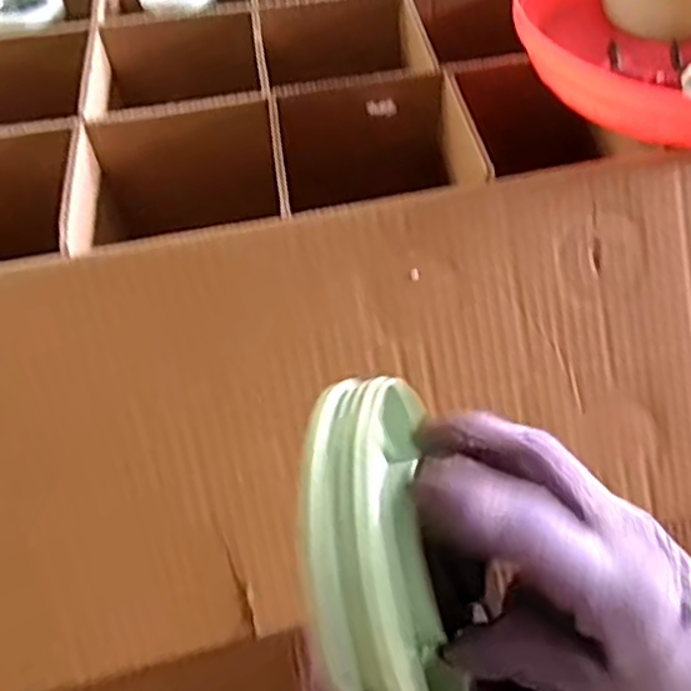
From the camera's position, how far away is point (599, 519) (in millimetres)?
254

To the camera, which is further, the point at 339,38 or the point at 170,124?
the point at 339,38

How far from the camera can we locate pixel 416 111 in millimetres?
479

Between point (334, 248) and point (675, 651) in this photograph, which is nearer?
point (675, 651)

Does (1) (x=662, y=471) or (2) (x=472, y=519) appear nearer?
(2) (x=472, y=519)

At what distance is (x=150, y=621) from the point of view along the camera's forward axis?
17.05 inches

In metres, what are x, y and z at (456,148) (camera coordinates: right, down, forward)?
(0.072, -0.129, 0.458)

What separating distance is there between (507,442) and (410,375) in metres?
0.15

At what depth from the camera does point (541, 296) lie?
41.0 cm

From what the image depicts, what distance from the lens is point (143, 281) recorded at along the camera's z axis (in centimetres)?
39.6

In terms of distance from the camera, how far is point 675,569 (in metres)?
0.25

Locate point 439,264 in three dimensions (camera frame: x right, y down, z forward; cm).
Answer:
(5.2, -4.5, 40.1)

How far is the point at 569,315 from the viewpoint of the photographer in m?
0.41

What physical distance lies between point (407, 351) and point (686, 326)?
17.1cm

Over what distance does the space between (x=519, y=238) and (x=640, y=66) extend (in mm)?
154

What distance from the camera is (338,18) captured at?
21.06 inches

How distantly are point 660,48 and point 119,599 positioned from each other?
45.8 centimetres

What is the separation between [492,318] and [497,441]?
5.97 inches

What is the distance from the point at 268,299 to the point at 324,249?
4.1cm

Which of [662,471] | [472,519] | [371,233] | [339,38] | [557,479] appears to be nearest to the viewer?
[472,519]

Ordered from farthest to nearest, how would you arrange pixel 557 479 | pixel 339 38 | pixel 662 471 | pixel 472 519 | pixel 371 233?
pixel 339 38, pixel 662 471, pixel 371 233, pixel 557 479, pixel 472 519

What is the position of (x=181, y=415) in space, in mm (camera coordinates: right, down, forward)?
(-84, 34, 415)

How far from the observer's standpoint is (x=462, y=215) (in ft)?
1.29
